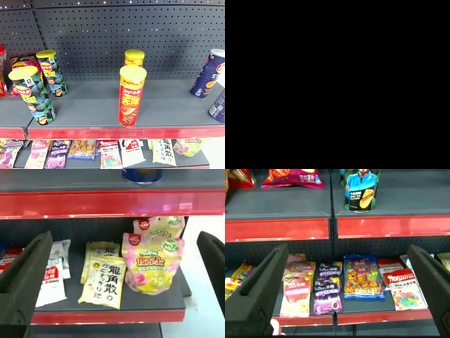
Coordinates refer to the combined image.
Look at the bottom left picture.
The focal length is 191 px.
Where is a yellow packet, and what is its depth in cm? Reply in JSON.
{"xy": [105, 277], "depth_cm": 64.9}
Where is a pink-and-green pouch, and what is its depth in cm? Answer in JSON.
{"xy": [153, 256], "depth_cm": 54.7}
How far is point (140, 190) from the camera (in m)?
0.283
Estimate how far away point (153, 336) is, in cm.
94.1
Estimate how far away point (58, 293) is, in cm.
62.3
